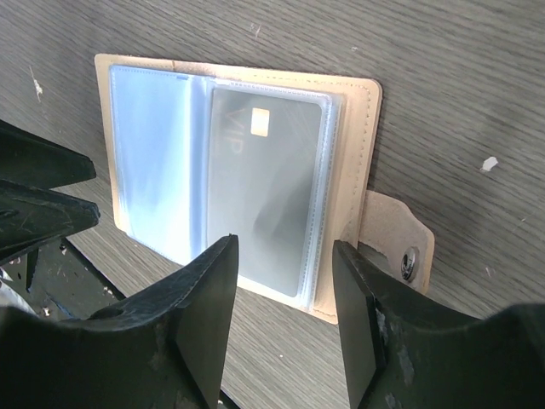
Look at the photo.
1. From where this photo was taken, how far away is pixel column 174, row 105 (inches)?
Somewhere near 6.9 inches.
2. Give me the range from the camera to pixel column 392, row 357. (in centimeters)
6.2 centimeters from the camera.
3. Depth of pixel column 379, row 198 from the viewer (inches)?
The depth is 5.5 inches.
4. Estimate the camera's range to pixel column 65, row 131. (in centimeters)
The depth is 25.0 centimeters.
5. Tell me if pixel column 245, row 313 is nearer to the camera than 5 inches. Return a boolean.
false
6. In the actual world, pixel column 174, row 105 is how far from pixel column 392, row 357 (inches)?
The distance is about 5.9 inches.
